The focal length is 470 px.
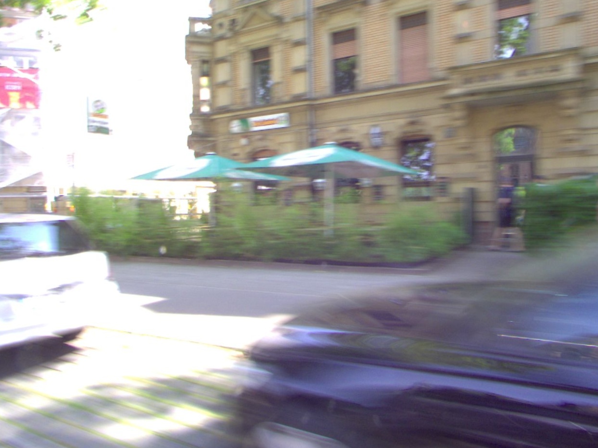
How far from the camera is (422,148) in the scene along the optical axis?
1986 cm

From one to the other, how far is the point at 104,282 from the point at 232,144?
558 inches

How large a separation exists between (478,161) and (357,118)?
14.0 ft

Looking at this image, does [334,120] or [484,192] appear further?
[334,120]

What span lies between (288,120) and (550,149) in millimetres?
8760

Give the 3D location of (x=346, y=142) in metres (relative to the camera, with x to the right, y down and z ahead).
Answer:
(1.70, -2.77, 16.81)

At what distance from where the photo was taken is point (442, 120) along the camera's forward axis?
14.7 m

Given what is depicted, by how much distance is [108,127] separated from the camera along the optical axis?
15288 mm

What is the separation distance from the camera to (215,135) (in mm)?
19422

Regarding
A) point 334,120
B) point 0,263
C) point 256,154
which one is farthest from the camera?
point 256,154

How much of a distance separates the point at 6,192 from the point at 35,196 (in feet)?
9.56

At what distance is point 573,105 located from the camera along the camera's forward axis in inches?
472

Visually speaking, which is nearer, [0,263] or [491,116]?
[0,263]

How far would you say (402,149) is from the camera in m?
16.0

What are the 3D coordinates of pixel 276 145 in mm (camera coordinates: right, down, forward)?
(-823, -2857, 17832)

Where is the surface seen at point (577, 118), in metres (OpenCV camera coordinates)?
(7.47, -2.73, 12.53)

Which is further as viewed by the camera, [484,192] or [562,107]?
[484,192]

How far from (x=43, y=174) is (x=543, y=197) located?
28.3 metres

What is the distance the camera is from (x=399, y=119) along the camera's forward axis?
15.4 m

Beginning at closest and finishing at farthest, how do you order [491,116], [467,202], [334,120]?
[467,202]
[491,116]
[334,120]

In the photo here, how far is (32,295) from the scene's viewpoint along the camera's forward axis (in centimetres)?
441

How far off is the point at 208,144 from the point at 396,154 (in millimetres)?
8021

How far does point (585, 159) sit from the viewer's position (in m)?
12.8
